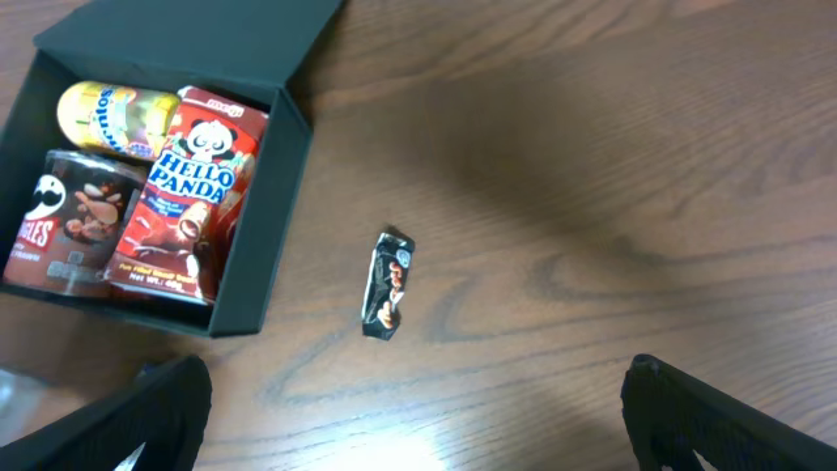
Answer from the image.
**Question:** How far do I need to slide sideways to line up with the small dark candy wrapper seen at column 394, row 249 (millimetres)?
**Answer:** Left 18mm

**Question:** 300mm forward along the gripper axis — would that still leave it short of the panda biscuit carton seen at column 166, row 261?
A. Yes
B. No
**Answer:** B. No

**Question:** In order to align with the panda biscuit carton seen at column 166, row 261, should the arm translate left or right?
A. left
B. right
**Answer:** A. left

**Question:** Along the approach direction, how far is the small dark candy wrapper seen at column 394, row 249 past the fingertips?
A. 138mm
B. 235mm
C. 401mm
D. 81mm
**Answer:** B. 235mm

